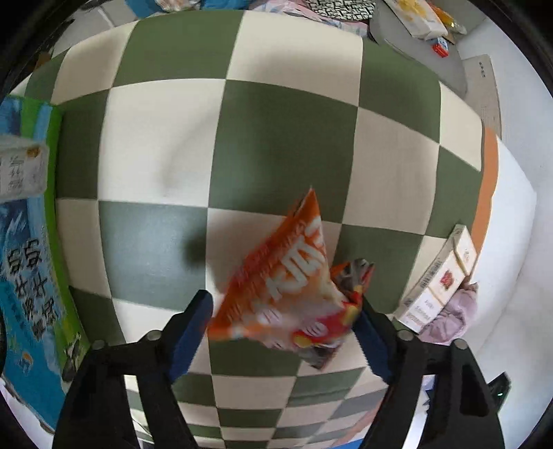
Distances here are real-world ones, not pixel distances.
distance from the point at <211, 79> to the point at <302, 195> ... 80 mm
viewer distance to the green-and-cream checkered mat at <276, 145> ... 100 mm
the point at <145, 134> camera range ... 86 mm
